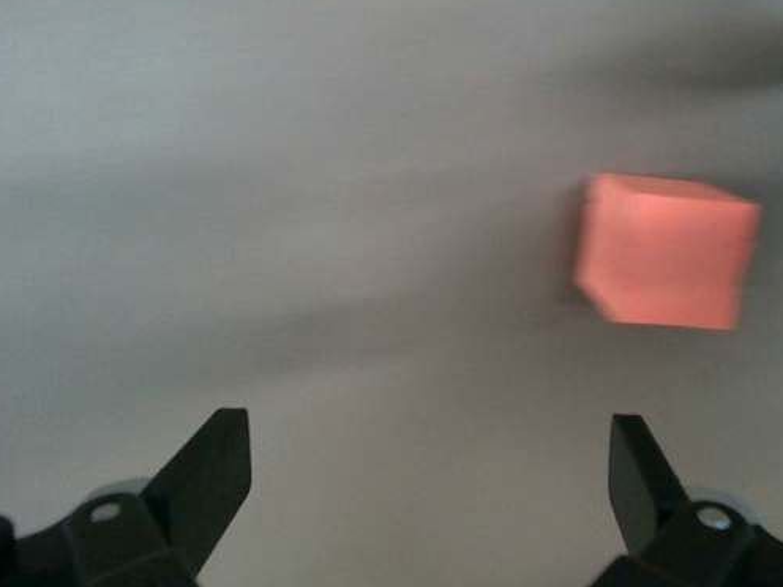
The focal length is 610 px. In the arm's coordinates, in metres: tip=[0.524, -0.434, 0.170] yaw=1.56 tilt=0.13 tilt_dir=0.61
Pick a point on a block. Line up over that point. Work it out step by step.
Block: pixel (665, 251)
Spot straight below the gripper: (426, 270)
Error right in the picture: about 0.109 m
Error up in the picture: about 0.021 m
Picture right, in the arm's axes = (cos(yaw), sin(yaw)) = (cos(1.56), sin(1.56)) = (0.011, 1.000)
Picture up, in the arm's axes = (-sin(yaw), cos(yaw)) = (-1.000, 0.011)
Move = error right * picture right + error up * picture up = 0.109 * (0.011, 1.000) + 0.021 * (-1.000, 0.011) = (-0.020, 0.109) m
New position = tip + move = (0.524, -0.434) + (-0.020, 0.109) = (0.504, -0.325) m
Distance to move = sqrt((-0.020)^2 + 0.109^2) = 0.111 m
Lined up to begin with (within 0.02 m)? 0.111 >= 0.02, so no
